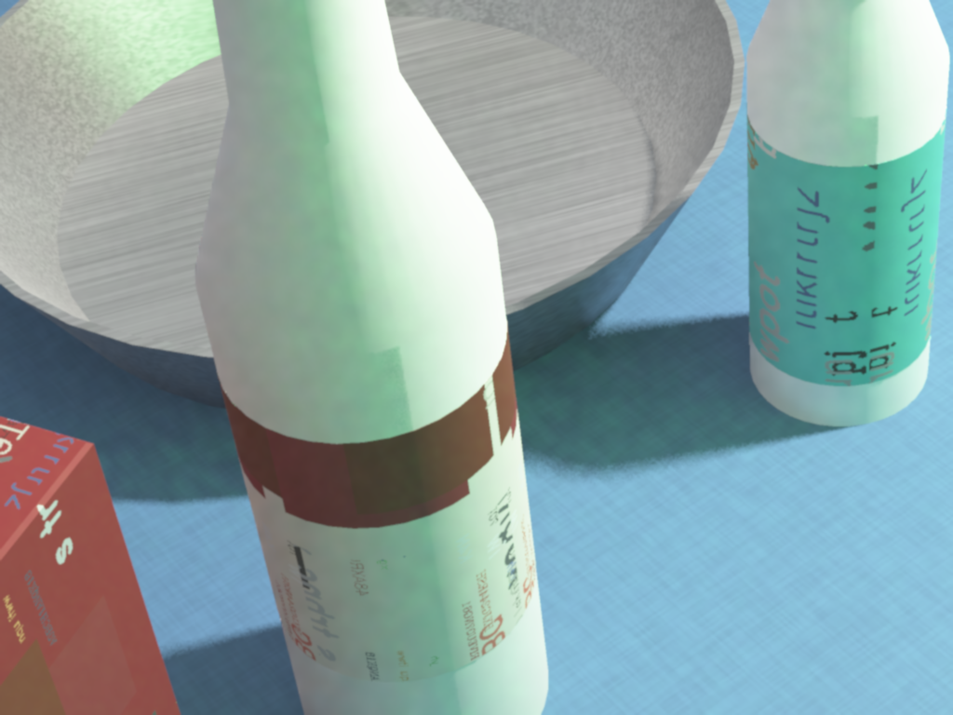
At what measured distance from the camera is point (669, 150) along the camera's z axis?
628 mm

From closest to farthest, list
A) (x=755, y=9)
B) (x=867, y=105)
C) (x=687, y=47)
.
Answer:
(x=867, y=105) → (x=687, y=47) → (x=755, y=9)

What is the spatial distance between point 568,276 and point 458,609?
17.9 centimetres

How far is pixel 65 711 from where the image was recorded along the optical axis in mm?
374

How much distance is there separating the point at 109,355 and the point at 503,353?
0.609 ft

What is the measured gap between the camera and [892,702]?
1.598 ft

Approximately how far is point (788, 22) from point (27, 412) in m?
0.245

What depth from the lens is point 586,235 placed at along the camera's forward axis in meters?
0.615

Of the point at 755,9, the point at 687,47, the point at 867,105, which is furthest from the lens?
the point at 755,9

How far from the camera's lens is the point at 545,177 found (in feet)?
2.089

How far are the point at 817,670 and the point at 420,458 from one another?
0.137 m

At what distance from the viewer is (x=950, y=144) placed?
635 mm

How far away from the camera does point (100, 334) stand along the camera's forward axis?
0.542 m

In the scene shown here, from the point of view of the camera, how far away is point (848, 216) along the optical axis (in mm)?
504

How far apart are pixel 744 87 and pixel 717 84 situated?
6.0cm

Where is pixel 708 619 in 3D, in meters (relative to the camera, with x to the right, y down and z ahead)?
(0.057, 0.064, 0.510)

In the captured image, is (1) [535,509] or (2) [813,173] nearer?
(2) [813,173]

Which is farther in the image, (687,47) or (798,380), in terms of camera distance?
(687,47)

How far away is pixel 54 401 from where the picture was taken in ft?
1.939

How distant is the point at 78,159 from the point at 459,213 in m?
0.300

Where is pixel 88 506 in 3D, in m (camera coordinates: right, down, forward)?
(-0.068, 0.026, 0.365)

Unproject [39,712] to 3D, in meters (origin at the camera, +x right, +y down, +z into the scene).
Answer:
(-0.077, 0.062, 0.366)

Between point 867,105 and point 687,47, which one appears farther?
point 687,47
